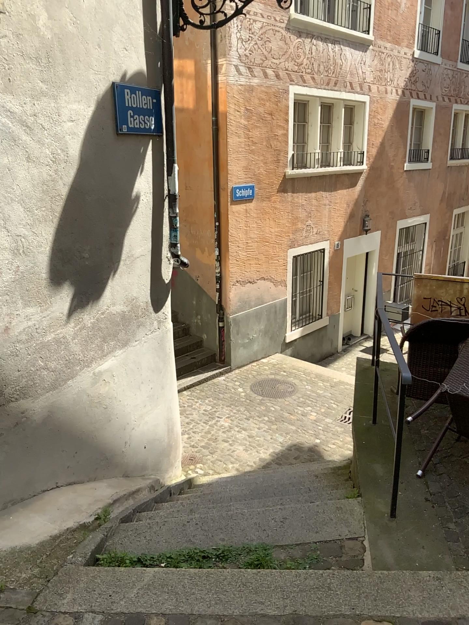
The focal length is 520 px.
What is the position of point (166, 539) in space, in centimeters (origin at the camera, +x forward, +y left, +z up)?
(276, 37, -121)

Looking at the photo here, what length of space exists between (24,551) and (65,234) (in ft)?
5.52

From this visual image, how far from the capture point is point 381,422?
4.07 meters

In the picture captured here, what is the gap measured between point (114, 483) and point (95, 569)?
114 centimetres

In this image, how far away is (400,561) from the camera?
2.52 meters

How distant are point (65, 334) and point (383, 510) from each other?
213 centimetres

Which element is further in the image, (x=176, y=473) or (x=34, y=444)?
(x=176, y=473)

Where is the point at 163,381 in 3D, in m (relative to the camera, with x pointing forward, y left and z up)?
(4.29, 0.59, -0.58)

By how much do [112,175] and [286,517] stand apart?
2325 mm

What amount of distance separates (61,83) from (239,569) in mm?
2663

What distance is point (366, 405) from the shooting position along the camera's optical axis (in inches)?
167

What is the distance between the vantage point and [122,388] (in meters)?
3.75

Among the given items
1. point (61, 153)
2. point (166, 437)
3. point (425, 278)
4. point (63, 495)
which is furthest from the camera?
point (425, 278)

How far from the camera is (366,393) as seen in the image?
4.38 m

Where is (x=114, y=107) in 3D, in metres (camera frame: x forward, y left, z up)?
(3.23, 0.75, 1.26)

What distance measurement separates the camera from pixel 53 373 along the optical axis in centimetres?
309

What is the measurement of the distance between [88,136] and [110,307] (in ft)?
3.60

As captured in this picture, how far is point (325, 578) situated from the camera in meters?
2.31

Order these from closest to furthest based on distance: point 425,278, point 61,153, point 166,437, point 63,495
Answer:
point 61,153
point 63,495
point 166,437
point 425,278

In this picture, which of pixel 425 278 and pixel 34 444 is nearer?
pixel 34 444

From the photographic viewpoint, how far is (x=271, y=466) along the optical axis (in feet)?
14.8

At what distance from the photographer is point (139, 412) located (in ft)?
13.1

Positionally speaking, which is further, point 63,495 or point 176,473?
point 176,473
